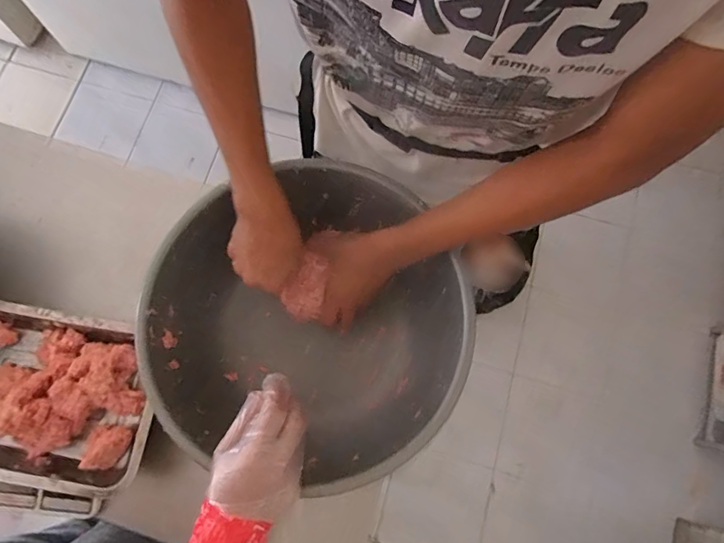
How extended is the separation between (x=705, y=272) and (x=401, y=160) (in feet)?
4.397

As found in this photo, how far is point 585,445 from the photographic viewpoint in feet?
4.495

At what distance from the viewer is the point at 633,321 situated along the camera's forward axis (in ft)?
4.638

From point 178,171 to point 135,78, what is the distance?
468 mm

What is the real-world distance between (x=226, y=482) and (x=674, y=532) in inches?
59.16

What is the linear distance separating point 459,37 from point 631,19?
92 millimetres

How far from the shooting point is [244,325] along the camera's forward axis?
0.636m

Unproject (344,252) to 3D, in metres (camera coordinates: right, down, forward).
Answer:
(-0.021, -0.024, 0.543)

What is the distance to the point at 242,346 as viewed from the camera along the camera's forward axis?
2.062 feet

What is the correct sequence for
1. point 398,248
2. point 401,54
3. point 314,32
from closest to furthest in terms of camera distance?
1. point 401,54
2. point 314,32
3. point 398,248

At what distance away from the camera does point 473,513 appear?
1299 mm

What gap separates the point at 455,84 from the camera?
1.030 feet

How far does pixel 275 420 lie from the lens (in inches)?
16.40

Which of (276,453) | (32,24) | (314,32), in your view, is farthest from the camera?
(32,24)

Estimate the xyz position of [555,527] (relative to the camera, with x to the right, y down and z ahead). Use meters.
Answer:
(0.583, 0.770, 1.313)

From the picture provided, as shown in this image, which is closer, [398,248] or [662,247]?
[398,248]

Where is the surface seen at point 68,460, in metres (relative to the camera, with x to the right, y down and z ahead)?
(-0.381, 0.246, 0.566)

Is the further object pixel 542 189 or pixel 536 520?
pixel 536 520

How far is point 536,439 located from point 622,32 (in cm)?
135.1

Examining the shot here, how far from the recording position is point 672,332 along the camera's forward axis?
1409mm

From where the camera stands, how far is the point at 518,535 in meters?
1.298

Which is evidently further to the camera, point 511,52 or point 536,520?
point 536,520

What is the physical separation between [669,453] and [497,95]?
5.006 feet
